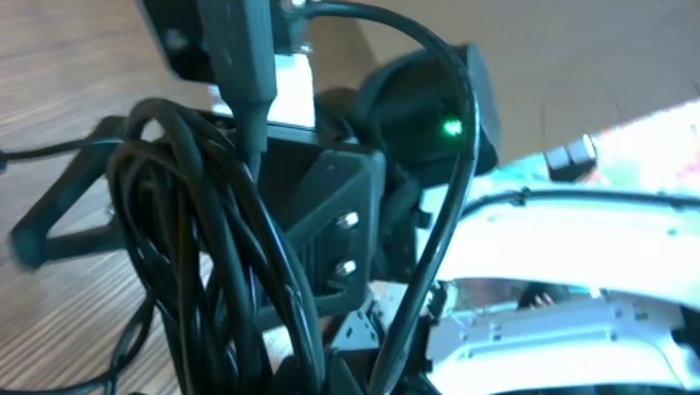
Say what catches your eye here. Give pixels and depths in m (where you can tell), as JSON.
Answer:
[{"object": "coils", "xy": [215, 284]}, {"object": "USB plug", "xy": [234, 32], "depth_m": 0.131}]

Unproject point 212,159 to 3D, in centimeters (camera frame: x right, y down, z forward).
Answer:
(-3.0, -0.8, 10.0)

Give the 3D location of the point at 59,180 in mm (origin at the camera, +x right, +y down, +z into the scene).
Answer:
(-117, -7, 179)

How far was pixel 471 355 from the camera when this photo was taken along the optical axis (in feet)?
1.26

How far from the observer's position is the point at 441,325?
418 mm

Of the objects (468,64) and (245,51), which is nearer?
(245,51)

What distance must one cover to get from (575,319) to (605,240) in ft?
0.34

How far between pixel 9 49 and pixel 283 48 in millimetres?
293

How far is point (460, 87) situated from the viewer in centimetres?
21.9

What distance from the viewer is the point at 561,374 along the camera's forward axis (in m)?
0.35

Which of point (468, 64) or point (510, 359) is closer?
point (468, 64)

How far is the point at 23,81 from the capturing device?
1.149ft

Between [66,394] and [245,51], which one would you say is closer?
[245,51]

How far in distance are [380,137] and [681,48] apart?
2.202 feet

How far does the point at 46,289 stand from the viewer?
324 mm

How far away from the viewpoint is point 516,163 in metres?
0.86

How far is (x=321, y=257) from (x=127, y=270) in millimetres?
268

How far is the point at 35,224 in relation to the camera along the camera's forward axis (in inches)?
6.64
